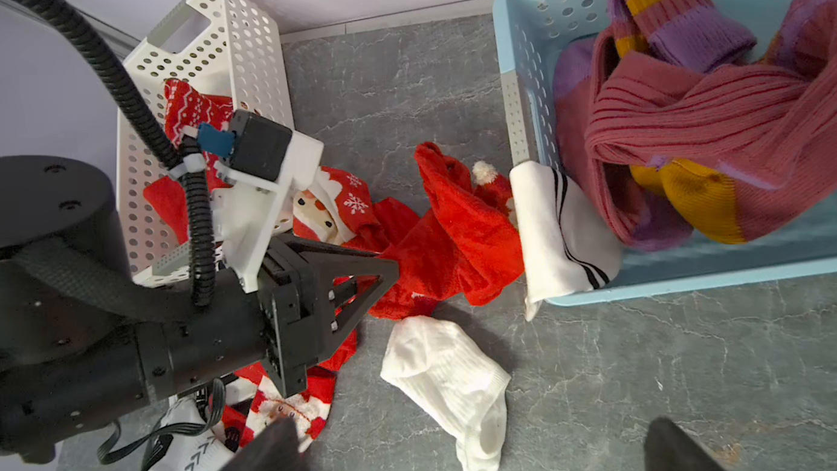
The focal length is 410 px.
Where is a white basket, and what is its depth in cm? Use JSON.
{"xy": [232, 62], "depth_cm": 41.7}
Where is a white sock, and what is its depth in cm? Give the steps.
Position in the image: (437, 367)
Edge pixels: (430, 414), (493, 361)
Size in pixels = sqrt((493 - 430)**2 + (414 - 361)**2) = 82 px
Real size ~ 6.0 cm
Depth = focal length * real size / size in pixels = 410 * 6.0 / 82 = 30.0 cm
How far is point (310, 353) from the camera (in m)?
0.216
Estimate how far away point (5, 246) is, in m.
0.131
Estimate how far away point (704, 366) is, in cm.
26.0
